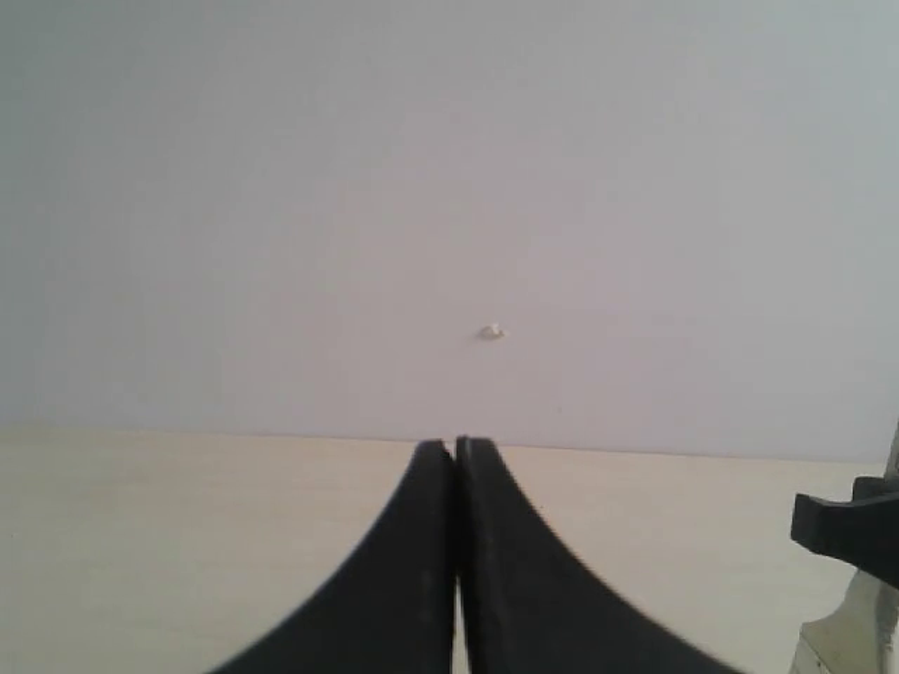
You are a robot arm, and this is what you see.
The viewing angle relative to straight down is 73 degrees.
